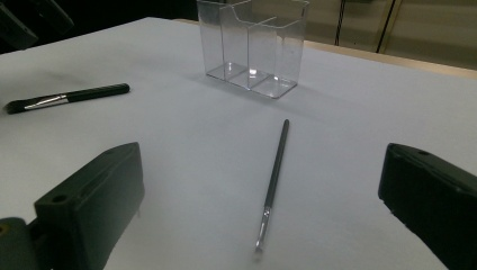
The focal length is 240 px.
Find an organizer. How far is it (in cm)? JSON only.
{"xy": [252, 38], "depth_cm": 27.2}
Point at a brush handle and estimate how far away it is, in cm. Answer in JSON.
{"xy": [95, 92], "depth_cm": 31.1}
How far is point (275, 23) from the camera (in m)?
0.305
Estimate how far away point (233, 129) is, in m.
0.254
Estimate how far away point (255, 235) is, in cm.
16.2
